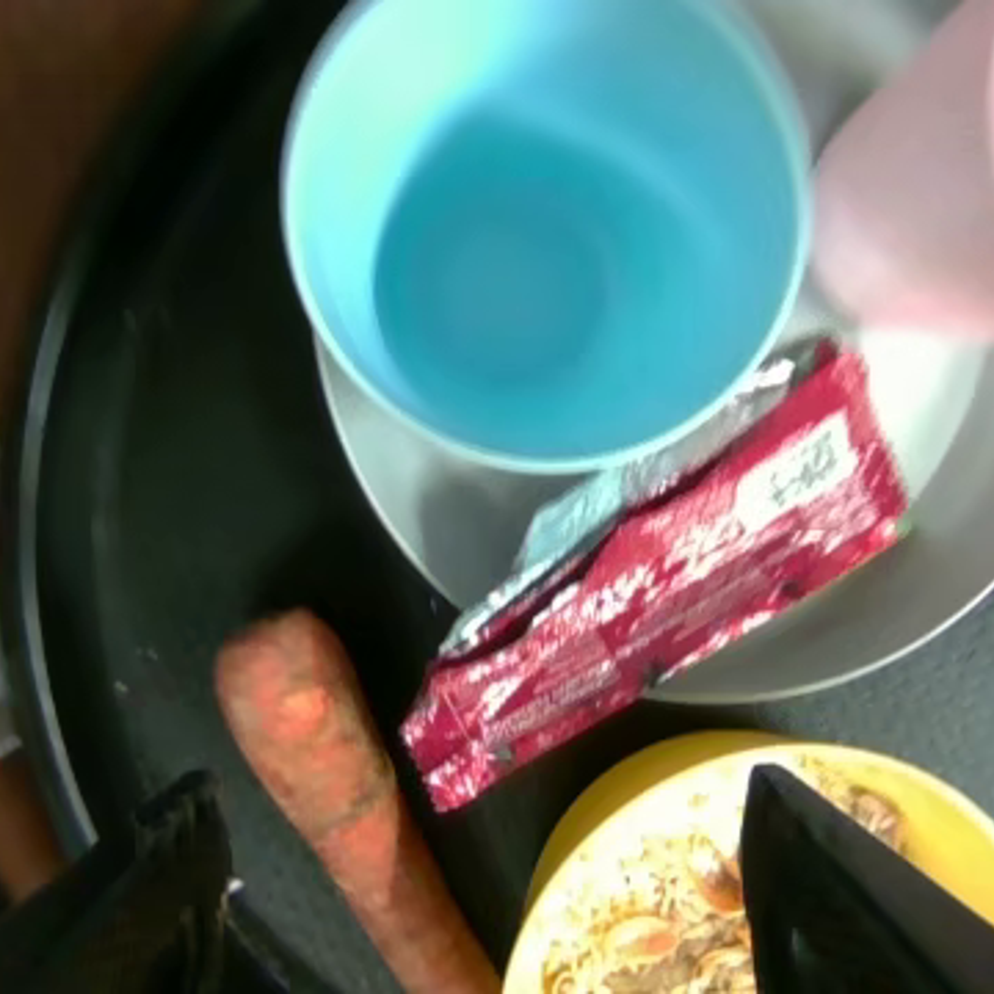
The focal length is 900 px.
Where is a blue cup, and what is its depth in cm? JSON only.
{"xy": [548, 178], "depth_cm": 20.0}
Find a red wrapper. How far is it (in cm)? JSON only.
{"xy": [608, 650], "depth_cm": 19.0}
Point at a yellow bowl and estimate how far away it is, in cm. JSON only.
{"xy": [965, 854], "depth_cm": 19.6}
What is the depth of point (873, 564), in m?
0.228
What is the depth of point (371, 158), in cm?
16.0
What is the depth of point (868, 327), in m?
0.222
